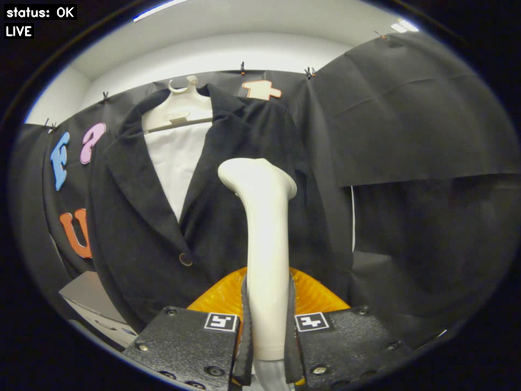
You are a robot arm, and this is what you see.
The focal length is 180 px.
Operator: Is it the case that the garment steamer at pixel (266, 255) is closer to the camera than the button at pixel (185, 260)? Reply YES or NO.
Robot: YES.
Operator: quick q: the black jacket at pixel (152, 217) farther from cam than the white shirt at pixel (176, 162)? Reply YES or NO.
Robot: NO.
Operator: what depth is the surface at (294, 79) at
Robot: The z-distance from the camera to the surface at (294, 79) is 81.2 centimetres.
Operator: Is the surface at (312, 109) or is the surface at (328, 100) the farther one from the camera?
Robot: From the camera's viewpoint, the farther of the surface at (312, 109) and the surface at (328, 100) is the surface at (312, 109).
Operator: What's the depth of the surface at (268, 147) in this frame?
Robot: The surface at (268, 147) sits 24.5 centimetres from the camera.
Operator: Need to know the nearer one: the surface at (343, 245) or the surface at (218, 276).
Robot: Of the surface at (343, 245) and the surface at (218, 276), the one in front from the camera's view is the surface at (218, 276).
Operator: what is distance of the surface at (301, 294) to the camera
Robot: The z-distance from the camera to the surface at (301, 294) is 9.3 centimetres.
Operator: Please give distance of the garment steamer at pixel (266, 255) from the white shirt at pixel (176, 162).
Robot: The vector from the garment steamer at pixel (266, 255) to the white shirt at pixel (176, 162) has a length of 19.1 centimetres.
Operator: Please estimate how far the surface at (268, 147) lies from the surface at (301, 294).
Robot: The surface at (268, 147) and the surface at (301, 294) sit about 21.6 centimetres from each other.
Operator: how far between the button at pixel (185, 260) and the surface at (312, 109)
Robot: The surface at (312, 109) lies at a distance from the button at pixel (185, 260) of about 97.4 centimetres.
